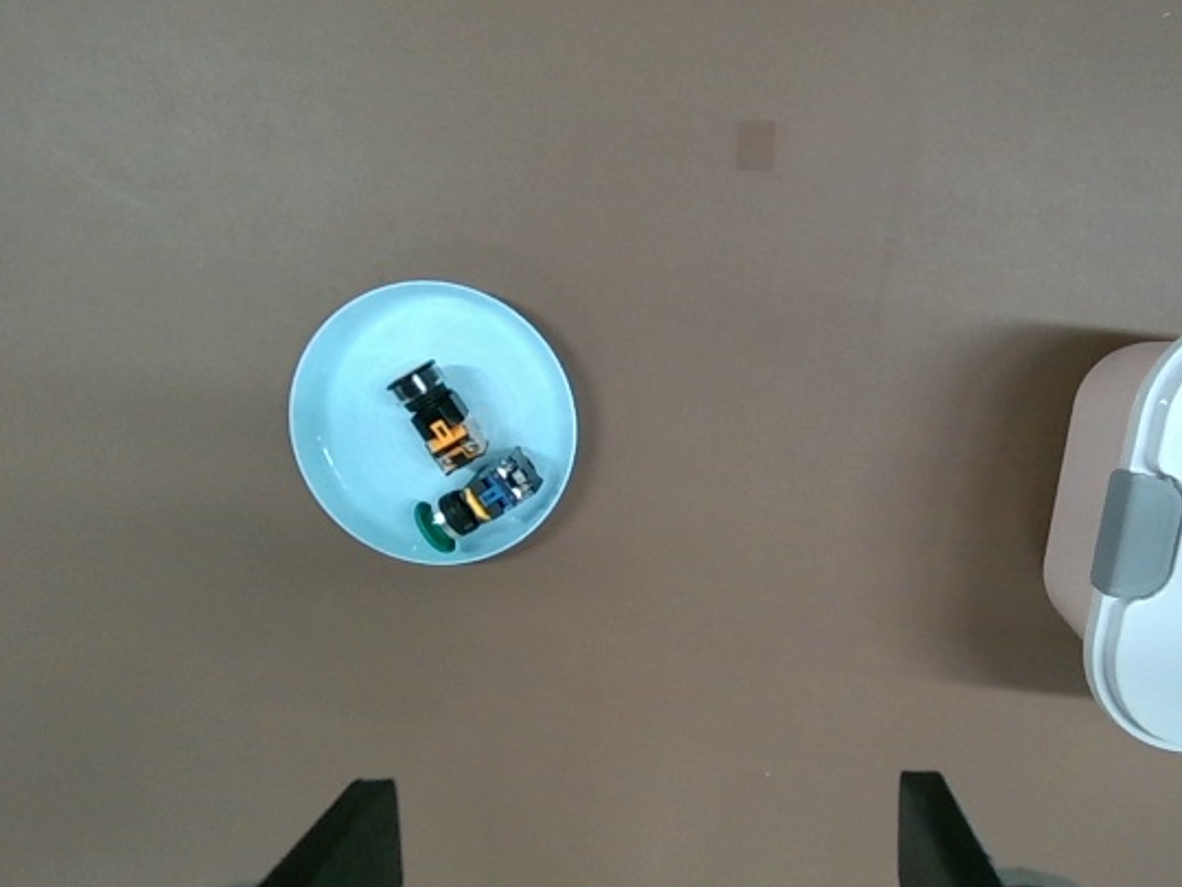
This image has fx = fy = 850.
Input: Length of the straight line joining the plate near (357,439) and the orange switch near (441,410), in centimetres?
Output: 8.1 cm
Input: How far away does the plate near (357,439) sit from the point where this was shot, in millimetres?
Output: 564 mm
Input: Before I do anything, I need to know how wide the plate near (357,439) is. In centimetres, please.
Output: 18.9 cm
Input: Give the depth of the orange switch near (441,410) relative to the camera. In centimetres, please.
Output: 52.4 cm
